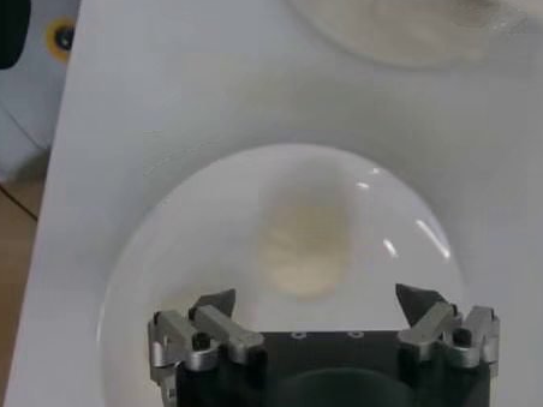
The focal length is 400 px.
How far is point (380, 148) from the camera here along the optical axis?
372 millimetres

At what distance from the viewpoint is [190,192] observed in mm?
327

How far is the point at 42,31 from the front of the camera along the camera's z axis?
0.81 m

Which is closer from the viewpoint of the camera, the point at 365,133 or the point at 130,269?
the point at 130,269

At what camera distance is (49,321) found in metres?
0.32

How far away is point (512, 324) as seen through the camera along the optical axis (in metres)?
0.40

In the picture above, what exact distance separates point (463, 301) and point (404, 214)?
4.22 inches

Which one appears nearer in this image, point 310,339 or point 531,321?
point 310,339

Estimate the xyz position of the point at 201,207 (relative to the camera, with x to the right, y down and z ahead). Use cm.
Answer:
(-5.7, 0.3, 33.0)

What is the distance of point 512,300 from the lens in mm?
396

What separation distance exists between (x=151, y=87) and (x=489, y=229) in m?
0.35

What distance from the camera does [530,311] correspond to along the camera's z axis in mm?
400

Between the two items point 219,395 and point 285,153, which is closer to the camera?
point 219,395

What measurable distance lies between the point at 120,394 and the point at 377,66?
0.36 meters

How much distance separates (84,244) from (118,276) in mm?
40

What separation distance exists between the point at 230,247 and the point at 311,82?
6.59 inches

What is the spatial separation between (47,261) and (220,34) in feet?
0.77

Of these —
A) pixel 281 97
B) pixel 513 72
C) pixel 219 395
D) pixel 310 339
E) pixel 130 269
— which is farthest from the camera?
pixel 513 72

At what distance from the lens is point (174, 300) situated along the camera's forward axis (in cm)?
32.8

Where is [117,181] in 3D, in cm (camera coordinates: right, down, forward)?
(-12.4, -1.8, 32.9)

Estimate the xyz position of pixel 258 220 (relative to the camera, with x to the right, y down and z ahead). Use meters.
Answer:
(-0.010, 0.014, 0.341)

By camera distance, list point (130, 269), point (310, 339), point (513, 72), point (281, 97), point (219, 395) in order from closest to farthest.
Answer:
point (219, 395), point (310, 339), point (130, 269), point (281, 97), point (513, 72)

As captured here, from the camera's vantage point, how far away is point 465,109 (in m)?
0.39
